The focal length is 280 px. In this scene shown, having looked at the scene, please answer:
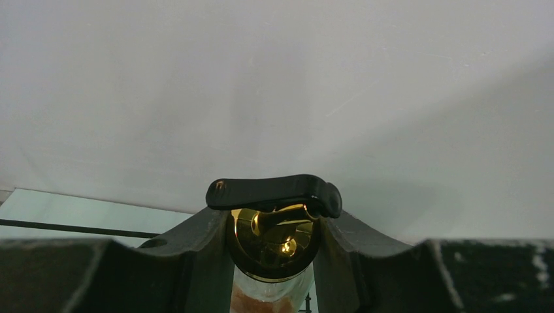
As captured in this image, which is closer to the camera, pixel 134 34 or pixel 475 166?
pixel 134 34

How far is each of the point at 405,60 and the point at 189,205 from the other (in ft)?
1.36

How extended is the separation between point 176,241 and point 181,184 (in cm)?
40.3

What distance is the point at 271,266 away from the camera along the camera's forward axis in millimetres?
106

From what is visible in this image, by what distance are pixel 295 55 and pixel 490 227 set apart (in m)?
0.49

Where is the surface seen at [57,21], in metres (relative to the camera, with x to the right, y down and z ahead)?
(-0.215, -0.132, 0.269)

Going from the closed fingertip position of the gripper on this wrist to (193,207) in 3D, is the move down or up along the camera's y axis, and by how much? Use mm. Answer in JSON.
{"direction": "down", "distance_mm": 75}

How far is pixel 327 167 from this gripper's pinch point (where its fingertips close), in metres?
0.27

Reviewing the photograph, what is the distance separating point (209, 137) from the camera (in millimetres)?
376

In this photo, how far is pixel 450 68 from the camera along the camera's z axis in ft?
0.93

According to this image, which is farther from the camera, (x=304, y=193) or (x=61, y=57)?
(x=61, y=57)

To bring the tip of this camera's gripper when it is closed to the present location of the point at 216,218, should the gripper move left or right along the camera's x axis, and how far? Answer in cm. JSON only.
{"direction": "left", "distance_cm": 2.2}

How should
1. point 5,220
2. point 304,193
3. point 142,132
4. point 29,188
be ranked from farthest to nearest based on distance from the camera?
point 29,188 → point 5,220 → point 142,132 → point 304,193

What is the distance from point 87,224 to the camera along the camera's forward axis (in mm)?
488

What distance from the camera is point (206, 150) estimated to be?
1.306 ft

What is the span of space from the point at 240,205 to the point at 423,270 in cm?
8.3

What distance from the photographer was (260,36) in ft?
0.88

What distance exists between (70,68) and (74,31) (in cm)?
5.1

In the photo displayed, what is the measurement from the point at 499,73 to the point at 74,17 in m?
0.42

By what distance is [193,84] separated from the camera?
0.31 metres

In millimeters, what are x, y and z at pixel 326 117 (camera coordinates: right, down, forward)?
(57, -48, 339)

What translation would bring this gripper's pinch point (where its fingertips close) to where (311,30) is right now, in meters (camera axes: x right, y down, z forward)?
(0.032, -0.138, 0.113)

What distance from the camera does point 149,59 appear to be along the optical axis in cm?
29.3

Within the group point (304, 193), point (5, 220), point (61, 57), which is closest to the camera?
point (304, 193)

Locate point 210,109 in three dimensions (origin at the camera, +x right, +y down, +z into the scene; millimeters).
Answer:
(-83, -58, 340)

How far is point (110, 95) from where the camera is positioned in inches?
13.13

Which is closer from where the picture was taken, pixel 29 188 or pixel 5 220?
pixel 5 220
